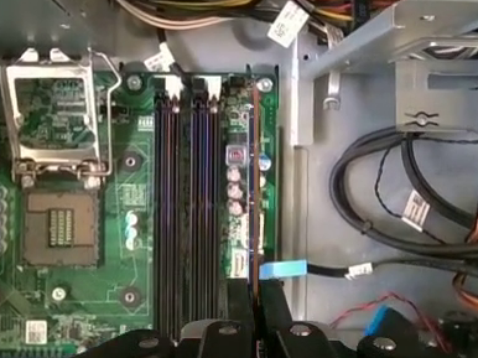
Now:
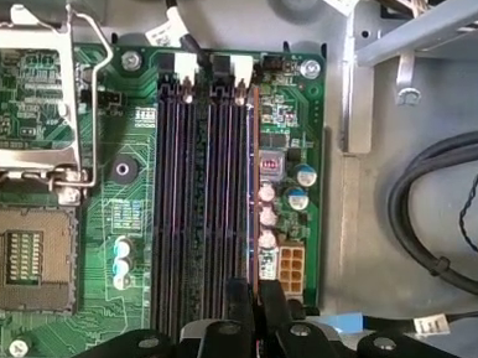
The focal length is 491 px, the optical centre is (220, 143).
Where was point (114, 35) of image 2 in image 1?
[121, 63]
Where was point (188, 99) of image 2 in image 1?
[176, 110]
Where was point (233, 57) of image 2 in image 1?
[207, 79]
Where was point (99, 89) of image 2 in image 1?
[112, 105]
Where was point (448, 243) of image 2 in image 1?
[372, 209]
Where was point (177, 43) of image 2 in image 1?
[167, 69]
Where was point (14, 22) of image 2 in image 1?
[52, 61]
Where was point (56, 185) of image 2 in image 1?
[82, 174]
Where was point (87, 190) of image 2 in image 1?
[105, 177]
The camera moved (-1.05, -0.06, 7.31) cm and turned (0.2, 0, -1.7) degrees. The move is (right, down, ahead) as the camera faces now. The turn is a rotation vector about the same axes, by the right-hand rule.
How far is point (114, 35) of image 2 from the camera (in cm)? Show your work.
Same point in image 1: (121, 63)
Lens distortion: small
With the camera's turn undone = (121, 63) rotated by (-0.2, 0, 1.7) degrees = (123, 62)
Disparity in y = 62 - 35 = 27 px
Pixels from centre = 62 - 143 = -81 px
Depth = (focal length * move down - pixels from centre * move ahead) / disparity = (491 * (-0.06) - (-81) * 7.31) / 27 = (-29.46 - (-592.11)) / 27 = 562.65 / 27 = 20.8 cm
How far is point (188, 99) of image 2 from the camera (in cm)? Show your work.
Same point in image 1: (176, 110)
Lens distortion: small
With the camera's turn undone = (176, 110) rotated by (-0.2, 0, 1.7) degrees = (177, 110)
Disparity in x = 177 - 188 = -11 px
Pixels from centre = 177 - 220 = -43 px
Depth = (focal length * move right - pixels from centre * move ahead) / disparity = (491 * (-1.05) - (-43) * 7.31) / (-11) = (-515.55 - (-314.33)) / (-11) = -201.22 / (-11) = 18.3 cm
